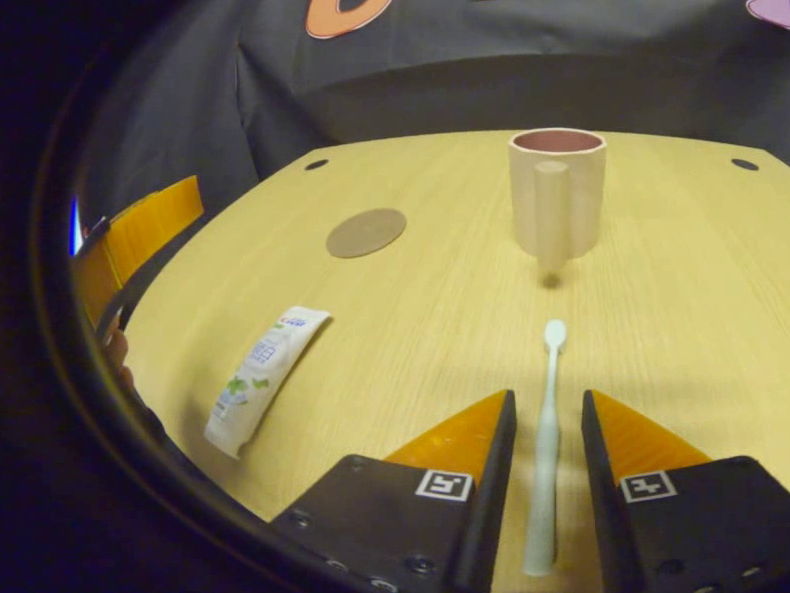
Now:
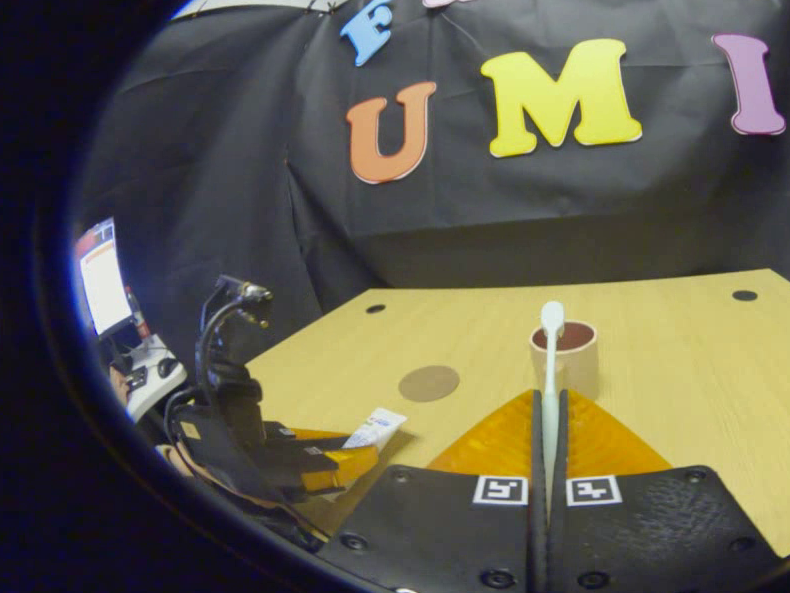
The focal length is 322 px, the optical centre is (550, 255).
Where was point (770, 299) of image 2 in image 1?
[773, 174]
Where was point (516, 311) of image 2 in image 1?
[485, 147]
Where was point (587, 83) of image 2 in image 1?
out of view
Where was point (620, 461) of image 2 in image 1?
on the gripper
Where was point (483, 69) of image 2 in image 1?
out of view
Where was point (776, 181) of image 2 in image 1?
[784, 69]
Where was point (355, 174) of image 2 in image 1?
[309, 34]
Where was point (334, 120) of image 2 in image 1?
out of view
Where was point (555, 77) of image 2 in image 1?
out of view
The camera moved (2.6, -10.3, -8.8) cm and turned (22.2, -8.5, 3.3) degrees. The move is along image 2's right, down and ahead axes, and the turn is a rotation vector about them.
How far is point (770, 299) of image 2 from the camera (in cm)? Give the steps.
In image 1: (773, 174)
Lens distortion: too large to triangulate
Estimated depth ≈ 49.7 cm
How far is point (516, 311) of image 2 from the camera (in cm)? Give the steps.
In image 1: (485, 147)
Lens distortion: too large to triangulate
Estimated depth ≈ 60.8 cm
